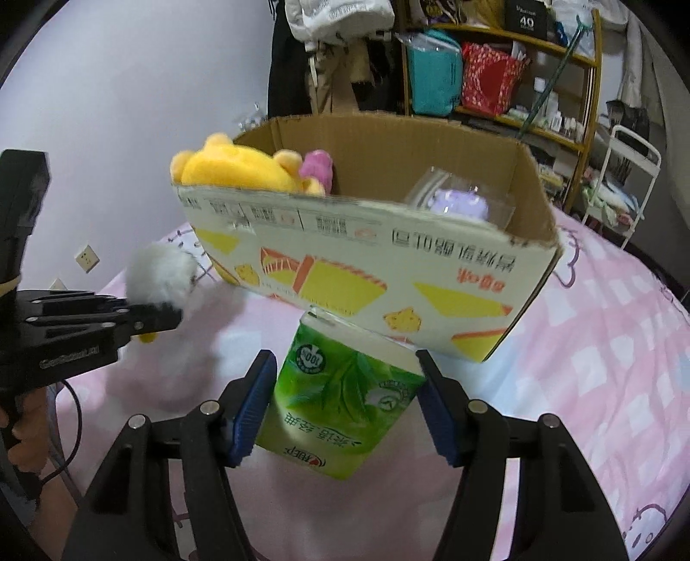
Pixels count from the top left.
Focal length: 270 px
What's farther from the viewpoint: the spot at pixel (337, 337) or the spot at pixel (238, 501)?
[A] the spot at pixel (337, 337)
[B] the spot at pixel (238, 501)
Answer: [B] the spot at pixel (238, 501)
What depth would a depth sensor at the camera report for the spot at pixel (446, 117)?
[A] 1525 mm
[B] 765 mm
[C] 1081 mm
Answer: [B] 765 mm
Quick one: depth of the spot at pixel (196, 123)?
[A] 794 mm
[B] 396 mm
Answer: [A] 794 mm
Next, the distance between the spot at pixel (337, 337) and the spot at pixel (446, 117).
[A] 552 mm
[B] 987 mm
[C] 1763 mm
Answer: [B] 987 mm
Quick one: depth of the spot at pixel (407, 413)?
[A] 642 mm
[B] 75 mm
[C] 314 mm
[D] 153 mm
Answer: [D] 153 mm
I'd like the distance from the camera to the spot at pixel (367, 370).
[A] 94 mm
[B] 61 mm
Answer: [A] 94 mm
